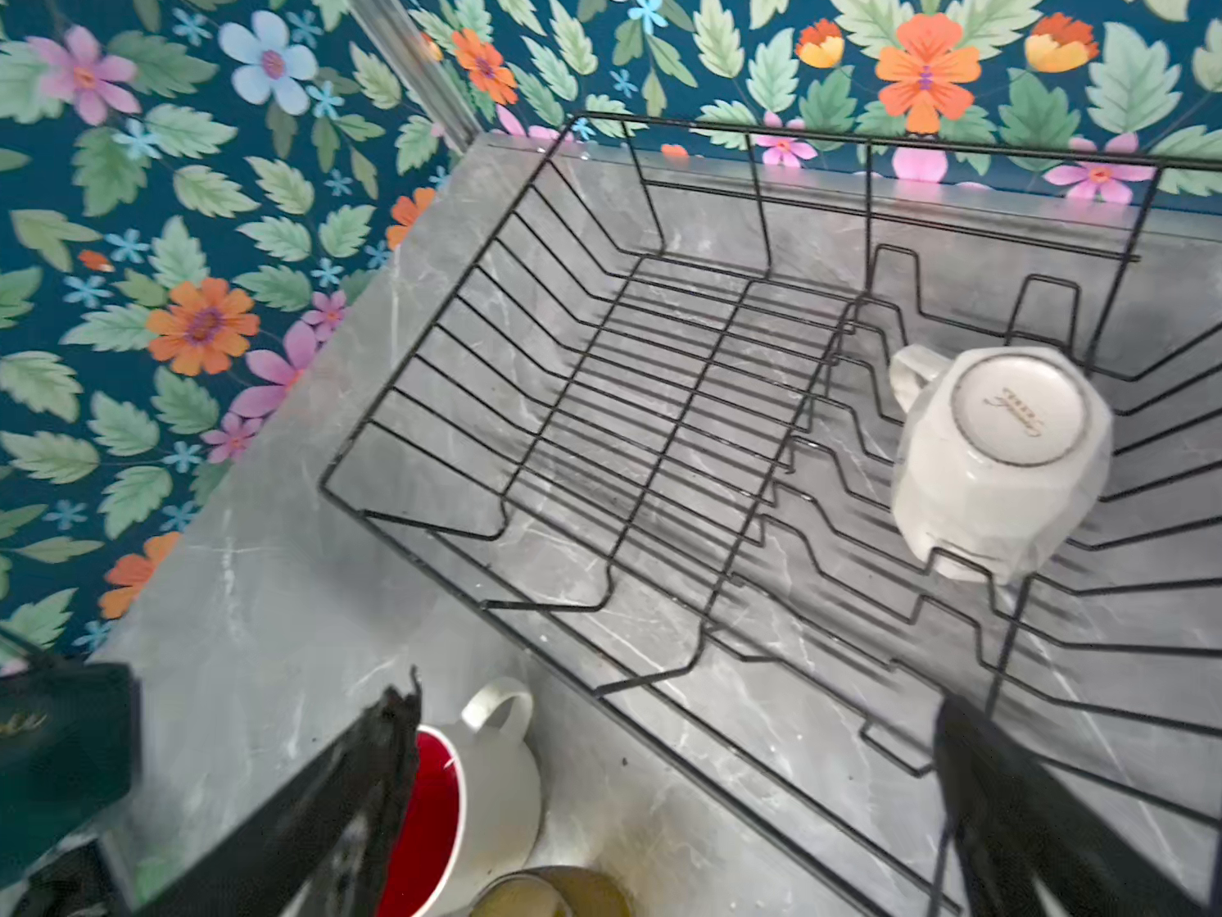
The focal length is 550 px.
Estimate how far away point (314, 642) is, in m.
0.455
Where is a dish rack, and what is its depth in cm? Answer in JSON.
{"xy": [622, 443], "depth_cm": 43.6}
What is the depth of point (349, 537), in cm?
49.4
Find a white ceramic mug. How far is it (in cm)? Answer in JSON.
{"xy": [1004, 447], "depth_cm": 20.9}
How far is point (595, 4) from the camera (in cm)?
49.7
